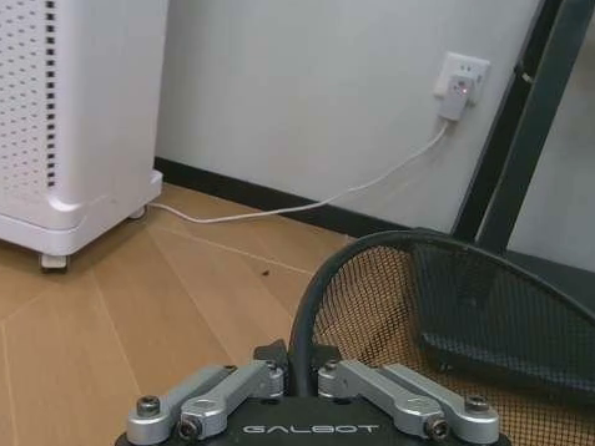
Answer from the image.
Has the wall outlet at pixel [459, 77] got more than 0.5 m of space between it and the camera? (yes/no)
yes

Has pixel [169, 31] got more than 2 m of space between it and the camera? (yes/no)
no

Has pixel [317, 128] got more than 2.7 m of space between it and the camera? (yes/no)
no

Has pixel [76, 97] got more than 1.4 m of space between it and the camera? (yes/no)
no

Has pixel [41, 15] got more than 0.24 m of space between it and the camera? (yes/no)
yes

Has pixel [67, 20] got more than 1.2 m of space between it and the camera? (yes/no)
no

